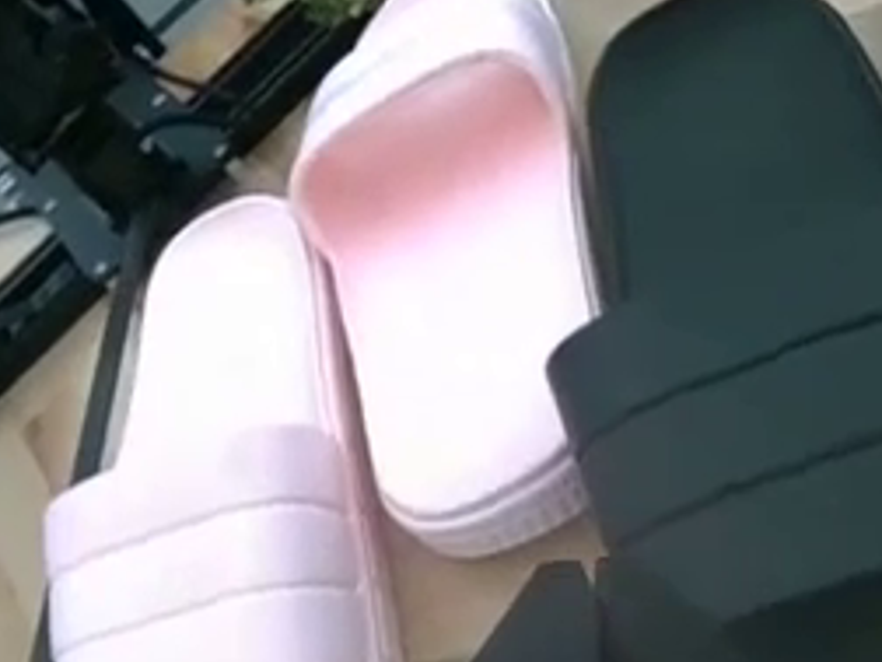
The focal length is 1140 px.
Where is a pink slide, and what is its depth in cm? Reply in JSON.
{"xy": [229, 660], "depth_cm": 29.3}
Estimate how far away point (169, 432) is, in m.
0.374
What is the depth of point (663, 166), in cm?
32.5
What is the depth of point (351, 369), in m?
0.371
